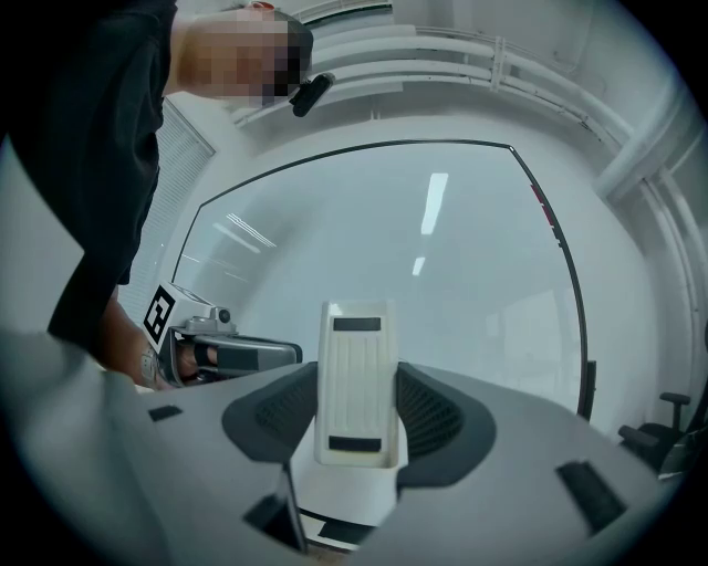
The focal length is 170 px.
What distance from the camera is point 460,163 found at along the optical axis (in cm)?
31.8

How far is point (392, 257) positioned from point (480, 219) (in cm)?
19.6

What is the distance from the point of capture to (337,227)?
34.6 centimetres

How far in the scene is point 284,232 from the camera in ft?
1.242

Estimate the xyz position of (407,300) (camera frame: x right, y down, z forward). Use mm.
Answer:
(88, 33, 275)

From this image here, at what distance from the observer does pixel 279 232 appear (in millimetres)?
383

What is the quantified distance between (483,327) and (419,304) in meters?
0.115

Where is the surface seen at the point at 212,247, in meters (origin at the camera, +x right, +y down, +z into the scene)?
(-0.479, -0.114, 0.457)

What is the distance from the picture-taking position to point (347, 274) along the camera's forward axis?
0.315m

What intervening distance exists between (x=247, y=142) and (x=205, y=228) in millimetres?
1032

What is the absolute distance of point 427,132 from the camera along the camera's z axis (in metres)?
0.745

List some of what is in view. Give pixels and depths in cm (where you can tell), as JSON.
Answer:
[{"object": "white ribbed eraser", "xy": [357, 380], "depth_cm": 10.8}, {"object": "board", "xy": [443, 265]}]

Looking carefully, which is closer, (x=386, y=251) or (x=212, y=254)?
(x=386, y=251)

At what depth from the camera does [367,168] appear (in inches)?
14.86

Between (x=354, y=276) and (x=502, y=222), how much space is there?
1.039 ft

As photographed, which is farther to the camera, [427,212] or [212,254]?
[212,254]

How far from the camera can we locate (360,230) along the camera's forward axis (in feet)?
1.086

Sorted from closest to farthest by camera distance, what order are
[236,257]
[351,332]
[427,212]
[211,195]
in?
[351,332], [427,212], [236,257], [211,195]
